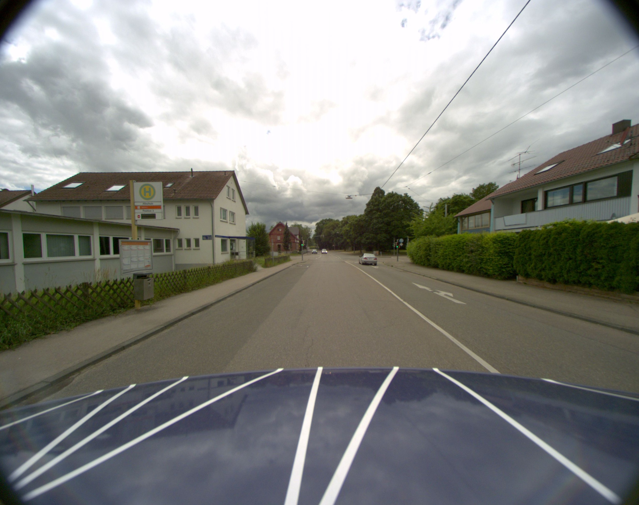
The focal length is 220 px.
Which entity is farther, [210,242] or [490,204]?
[490,204]

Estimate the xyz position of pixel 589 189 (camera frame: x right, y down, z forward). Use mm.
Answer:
(18998, -4623, 15880)

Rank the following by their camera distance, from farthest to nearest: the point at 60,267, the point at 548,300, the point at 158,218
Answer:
the point at 60,267 → the point at 548,300 → the point at 158,218

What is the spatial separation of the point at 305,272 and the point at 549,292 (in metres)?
13.2

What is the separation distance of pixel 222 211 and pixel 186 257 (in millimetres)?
5780

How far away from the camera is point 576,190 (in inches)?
624

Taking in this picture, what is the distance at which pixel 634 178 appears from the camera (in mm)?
11296

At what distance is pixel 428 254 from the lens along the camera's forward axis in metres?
20.9

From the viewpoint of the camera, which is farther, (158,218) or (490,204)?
(490,204)

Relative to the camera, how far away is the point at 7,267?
10.2 meters

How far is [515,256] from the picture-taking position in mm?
10830

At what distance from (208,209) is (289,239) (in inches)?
1855

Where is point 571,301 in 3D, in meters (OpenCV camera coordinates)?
(8.33, 1.56, 7.47)

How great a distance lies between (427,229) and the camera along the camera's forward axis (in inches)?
1213

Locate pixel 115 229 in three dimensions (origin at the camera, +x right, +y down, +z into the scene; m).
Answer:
(-14.28, -1.78, 15.58)

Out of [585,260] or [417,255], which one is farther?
[417,255]

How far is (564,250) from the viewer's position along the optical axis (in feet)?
27.7

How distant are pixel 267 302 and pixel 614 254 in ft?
36.6

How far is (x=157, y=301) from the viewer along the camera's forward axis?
7.34m

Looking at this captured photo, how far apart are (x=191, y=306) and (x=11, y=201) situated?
37798 millimetres

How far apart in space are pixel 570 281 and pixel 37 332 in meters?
15.2

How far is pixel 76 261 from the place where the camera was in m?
13.1

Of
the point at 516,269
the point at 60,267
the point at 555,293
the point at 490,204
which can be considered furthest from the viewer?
the point at 490,204
